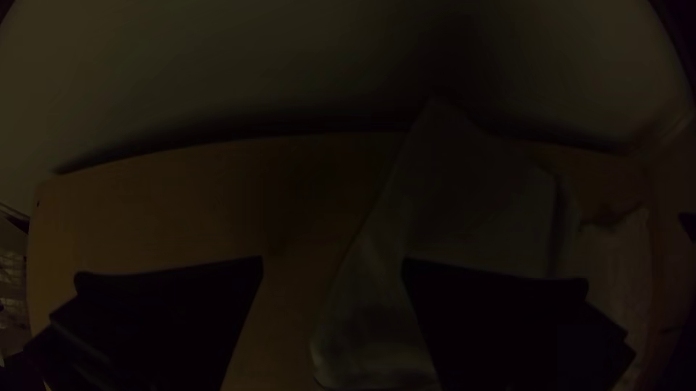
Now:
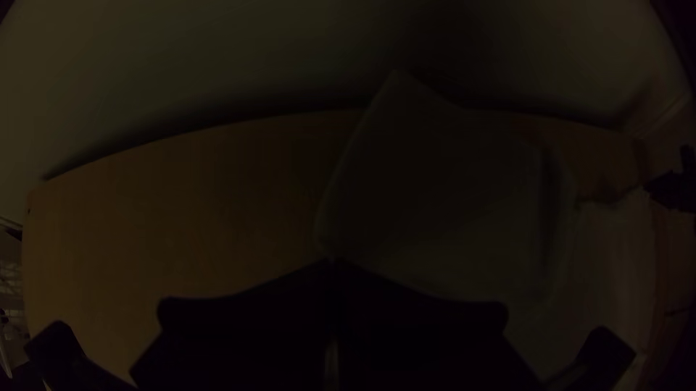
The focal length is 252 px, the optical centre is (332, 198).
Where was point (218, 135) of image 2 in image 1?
[249, 149]
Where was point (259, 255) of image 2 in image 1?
[290, 265]
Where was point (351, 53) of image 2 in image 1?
[381, 82]
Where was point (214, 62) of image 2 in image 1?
[252, 78]
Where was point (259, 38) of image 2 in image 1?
[299, 61]
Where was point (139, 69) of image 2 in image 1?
[174, 76]
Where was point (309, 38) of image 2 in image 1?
[346, 66]
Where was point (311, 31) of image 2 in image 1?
[348, 59]
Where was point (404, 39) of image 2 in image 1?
[430, 72]
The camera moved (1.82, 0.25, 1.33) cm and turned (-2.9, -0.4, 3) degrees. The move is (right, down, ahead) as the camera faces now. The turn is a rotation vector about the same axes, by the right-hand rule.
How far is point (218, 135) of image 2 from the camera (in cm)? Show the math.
In image 1: (249, 149)
Lens distortion: too large to triangulate
Depth by eye ≈ 15.6 cm
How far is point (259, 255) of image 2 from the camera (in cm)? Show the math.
In image 1: (290, 265)
Lens distortion: small
Without the rotation = (290, 265) rotated by (2.9, 0.4, -3) degrees = (295, 253)
Parallax in x = 295 − 259 = 36 px
Pixels from centre = 295 − 332 = -37 px
Depth = (focal length × move right − pixels from centre × move ahead) ÷ parallax = (252 × 1.82 − (-37) × 1.33) ÷ 36 = (458.64 − (-49.21)) ÷ 36 = 507.85 ÷ 36 = 14.1 cm
